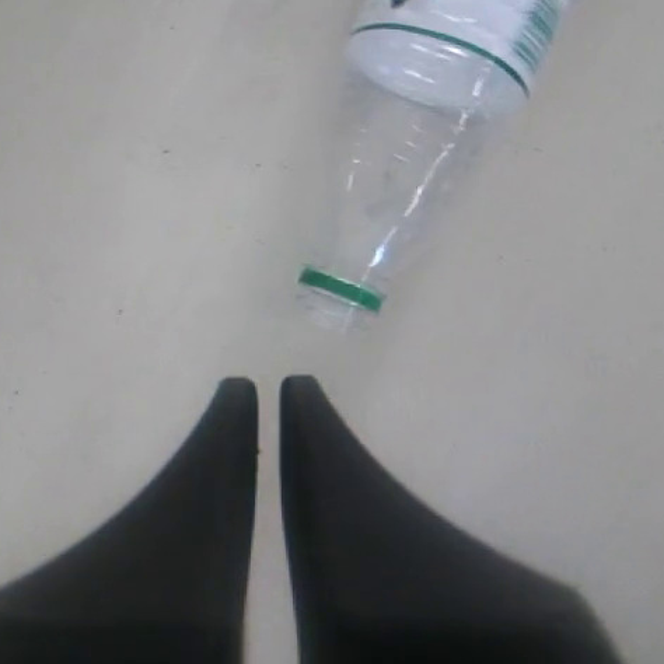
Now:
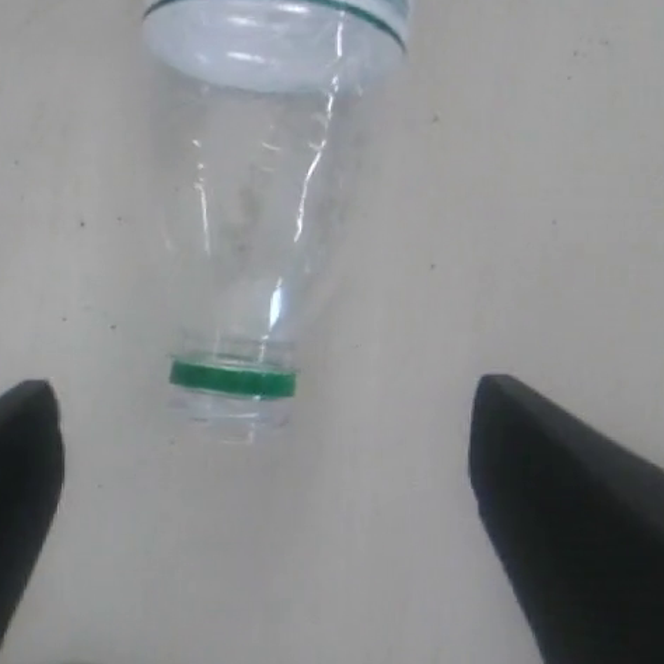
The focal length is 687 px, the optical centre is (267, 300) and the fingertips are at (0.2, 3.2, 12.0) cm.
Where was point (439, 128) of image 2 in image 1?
[538, 156]
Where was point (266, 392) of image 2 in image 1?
[360, 303]
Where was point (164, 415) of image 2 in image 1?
[287, 301]
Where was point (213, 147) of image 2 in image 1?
[371, 134]
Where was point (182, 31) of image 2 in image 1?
[376, 49]
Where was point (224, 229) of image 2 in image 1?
[364, 192]
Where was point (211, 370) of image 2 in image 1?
[329, 278]
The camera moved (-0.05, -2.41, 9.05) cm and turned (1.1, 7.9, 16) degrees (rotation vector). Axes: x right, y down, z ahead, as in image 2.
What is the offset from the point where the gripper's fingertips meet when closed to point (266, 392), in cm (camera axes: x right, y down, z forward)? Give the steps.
In image 1: (360, 303)
Lens distortion: small
Without the rotation = (360, 303) rotated by (-1.1, -7.9, -16) degrees = (265, 304)
Parallax in y = 304 - 392 = -88 px
Pixels from centre = 304 - 300 = 4 px
Depth = (focal length × move down - pixels from centre × move ahead) / parallax = (687 × (-2.41) - 4 × 9.05) / (-88) = (-1655.67 - 36.2) / (-88) = -1691.87 / (-88) = 19.2 cm
Right of the camera = (x - centre x) × depth / focal length = (266 - 267) × 19.2 / 687 = 0.0 cm
Down from the camera = (y - centre y) × depth / focal length = (392 - 300) × 19.2 / 687 = 2.6 cm
Offset = (right, down, depth) - fingertips = (0.0, 2.6, 19.2) - (0.2, 3.2, 12.0) = (-0.2, -0.6, 7.2) cm
If I closed now, would that point be between the fingertips? no
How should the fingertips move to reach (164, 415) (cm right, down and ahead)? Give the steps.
In image 1: (287, 301)
Lens distortion: small
Without the rotation = (287, 301) rotated by (-1.1, -7.9, -16) degrees = (195, 322)
Parallax in y = 322 - 415 = -93 px
Pixels from centre = 322 - 300 = 22 px
Depth = (focal length × move down - pixels from centre × move ahead) / parallax = (687 × (-2.41) - 22 × 9.05) / (-93) = (-1655.67 - 199.1) / (-93) = -1854.77 / (-93) = 19.9 cm
Right of the camera = (x - centre x) × depth / focal length = (164 - 267) × 19.9 / 687 = -3.0 cm
Down from the camera = (y - centre y) × depth / focal length = (415 - 300) × 19.9 / 687 = 3.3 cm
Offset = (right, down, depth) - fingertips = (-3.0, 3.3, 19.9) - (0.2, 3.2, 12.0) = (-3.2, 0.1, 7.9) cm
If I closed now, would that point be between the fingertips? no
